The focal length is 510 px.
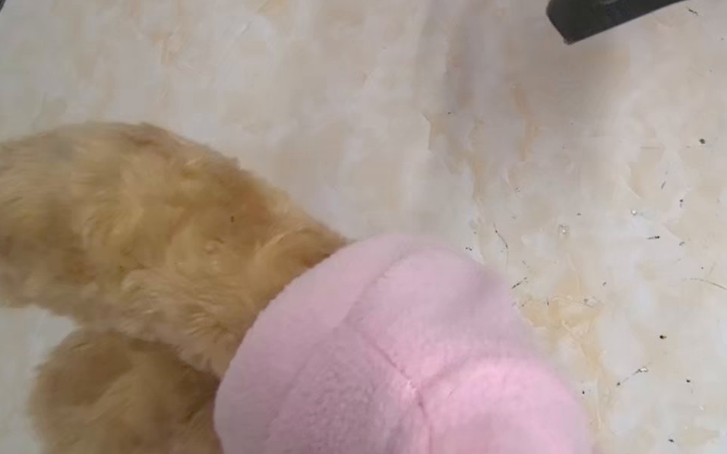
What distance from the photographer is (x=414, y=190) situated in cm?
31.6

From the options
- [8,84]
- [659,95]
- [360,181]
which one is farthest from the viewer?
[8,84]

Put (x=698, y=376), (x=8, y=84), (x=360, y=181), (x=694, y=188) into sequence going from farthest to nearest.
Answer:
(x=8, y=84)
(x=360, y=181)
(x=694, y=188)
(x=698, y=376)

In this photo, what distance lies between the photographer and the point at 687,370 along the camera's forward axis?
0.219m

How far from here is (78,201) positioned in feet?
0.492

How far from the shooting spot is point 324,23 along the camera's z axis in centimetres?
39.1

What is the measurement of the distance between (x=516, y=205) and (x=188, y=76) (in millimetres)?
271

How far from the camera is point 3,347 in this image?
414mm

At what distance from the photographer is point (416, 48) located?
34.9 cm

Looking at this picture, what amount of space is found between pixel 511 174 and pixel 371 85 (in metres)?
0.117

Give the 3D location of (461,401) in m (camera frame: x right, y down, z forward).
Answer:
(0.017, 0.028, 0.086)

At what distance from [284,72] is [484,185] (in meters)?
0.173

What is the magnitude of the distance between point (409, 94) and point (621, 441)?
0.233 m

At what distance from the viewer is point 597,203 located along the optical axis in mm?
264

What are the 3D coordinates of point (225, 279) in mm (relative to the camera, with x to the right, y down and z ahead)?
(-33, 13, 144)

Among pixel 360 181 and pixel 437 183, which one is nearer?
pixel 437 183

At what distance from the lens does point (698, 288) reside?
22.7 centimetres

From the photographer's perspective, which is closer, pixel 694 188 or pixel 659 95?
pixel 694 188

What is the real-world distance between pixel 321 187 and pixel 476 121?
0.107 metres

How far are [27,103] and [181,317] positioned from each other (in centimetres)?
42.1

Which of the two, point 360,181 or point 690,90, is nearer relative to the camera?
point 690,90

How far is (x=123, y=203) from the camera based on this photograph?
0.150 meters

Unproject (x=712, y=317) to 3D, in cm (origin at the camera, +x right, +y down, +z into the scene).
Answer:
(17.4, 4.2, 22.0)
